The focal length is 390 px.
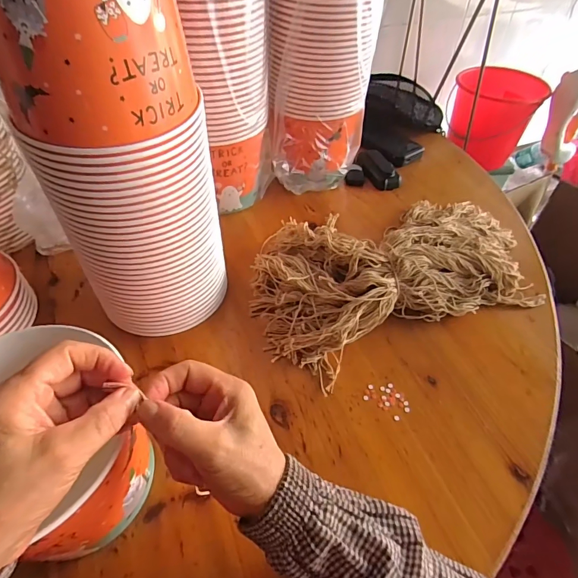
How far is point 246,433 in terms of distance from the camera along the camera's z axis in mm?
250

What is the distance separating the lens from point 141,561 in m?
0.327

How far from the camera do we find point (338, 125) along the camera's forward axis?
23.85 inches

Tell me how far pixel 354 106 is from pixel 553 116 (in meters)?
1.140

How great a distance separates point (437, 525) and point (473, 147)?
58.44 inches

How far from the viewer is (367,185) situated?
0.711 m

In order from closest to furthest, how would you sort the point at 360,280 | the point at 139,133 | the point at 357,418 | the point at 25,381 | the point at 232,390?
the point at 25,381 < the point at 232,390 < the point at 139,133 < the point at 357,418 < the point at 360,280

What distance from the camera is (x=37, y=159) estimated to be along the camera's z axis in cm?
32.7

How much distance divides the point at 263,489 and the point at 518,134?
1581 millimetres

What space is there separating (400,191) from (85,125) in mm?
542

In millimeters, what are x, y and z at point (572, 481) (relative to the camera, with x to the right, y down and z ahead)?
(433, 293, 587)

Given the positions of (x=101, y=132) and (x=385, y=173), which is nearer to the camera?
(x=101, y=132)

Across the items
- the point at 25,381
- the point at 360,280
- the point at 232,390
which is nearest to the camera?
the point at 25,381

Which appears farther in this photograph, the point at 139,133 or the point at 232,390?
the point at 139,133

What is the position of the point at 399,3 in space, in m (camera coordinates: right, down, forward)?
(0.364, -0.942, 1.272)

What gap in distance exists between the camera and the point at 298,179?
0.676 m

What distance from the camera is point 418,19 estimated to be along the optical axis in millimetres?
1286

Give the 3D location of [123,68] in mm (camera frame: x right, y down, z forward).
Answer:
(-116, -156, 271)

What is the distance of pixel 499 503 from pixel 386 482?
0.106 metres

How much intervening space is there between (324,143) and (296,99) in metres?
0.085

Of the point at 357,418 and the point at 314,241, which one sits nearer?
the point at 357,418

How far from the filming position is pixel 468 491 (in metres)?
0.371

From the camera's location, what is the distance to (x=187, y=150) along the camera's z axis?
399mm
